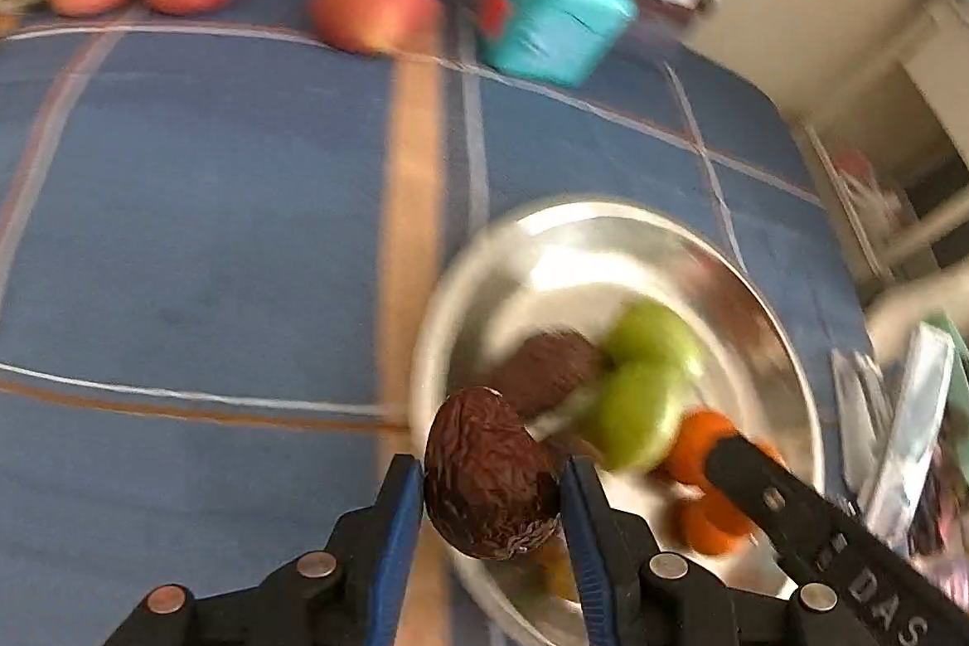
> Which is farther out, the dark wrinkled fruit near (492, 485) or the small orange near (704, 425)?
the small orange
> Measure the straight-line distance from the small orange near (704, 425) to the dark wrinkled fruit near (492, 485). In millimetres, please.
145 millimetres
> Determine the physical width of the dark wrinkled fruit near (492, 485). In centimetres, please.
3.3 centimetres
